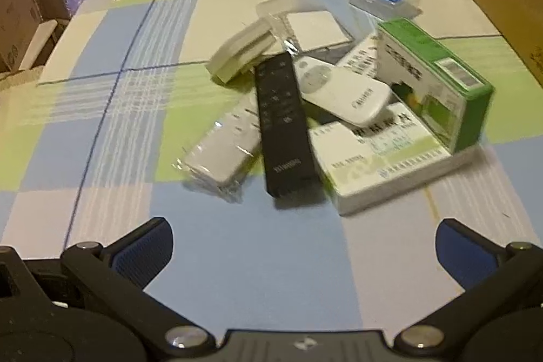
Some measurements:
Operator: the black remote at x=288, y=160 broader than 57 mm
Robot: No.
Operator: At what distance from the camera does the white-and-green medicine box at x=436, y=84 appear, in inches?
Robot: Roughly 11.1 in.
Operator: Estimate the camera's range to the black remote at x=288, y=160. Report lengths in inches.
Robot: The camera is 11.4 in from the black remote at x=288, y=160.
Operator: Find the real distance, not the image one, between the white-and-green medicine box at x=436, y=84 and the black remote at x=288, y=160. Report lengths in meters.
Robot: They're about 0.121 m apart.
